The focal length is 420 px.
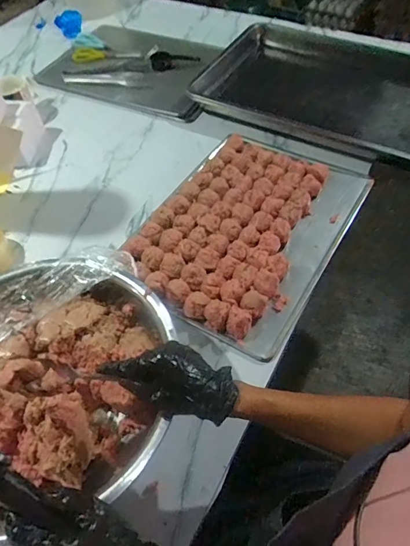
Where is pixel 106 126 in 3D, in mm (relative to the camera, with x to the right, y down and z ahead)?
(-228, -338, 970)

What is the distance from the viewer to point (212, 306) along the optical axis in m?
0.629

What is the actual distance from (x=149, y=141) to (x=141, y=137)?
0.088 feet

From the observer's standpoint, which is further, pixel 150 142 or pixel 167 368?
pixel 150 142

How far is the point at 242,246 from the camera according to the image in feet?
2.326

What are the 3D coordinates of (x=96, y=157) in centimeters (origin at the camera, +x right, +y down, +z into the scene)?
(-23.3, -25.0, 90.4)

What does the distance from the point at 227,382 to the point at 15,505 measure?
0.743ft

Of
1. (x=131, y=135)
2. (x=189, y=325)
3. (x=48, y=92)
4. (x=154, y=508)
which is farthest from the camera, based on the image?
(x=48, y=92)

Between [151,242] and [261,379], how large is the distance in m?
0.302

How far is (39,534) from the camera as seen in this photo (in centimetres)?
36.4

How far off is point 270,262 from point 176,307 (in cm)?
17.0

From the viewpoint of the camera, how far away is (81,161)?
2.913ft

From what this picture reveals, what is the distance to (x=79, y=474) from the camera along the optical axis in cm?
49.3

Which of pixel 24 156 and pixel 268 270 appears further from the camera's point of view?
pixel 24 156

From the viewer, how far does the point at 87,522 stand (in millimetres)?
372

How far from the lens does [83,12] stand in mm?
1452

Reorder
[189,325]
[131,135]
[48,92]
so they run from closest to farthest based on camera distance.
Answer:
[189,325] < [131,135] < [48,92]

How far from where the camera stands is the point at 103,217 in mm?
813

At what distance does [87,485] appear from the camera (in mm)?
499

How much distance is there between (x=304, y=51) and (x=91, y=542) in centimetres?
121.6

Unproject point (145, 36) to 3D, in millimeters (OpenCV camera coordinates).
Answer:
(-180, -716, 1270)

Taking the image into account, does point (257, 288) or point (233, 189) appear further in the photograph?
point (233, 189)

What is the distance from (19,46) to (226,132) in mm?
777
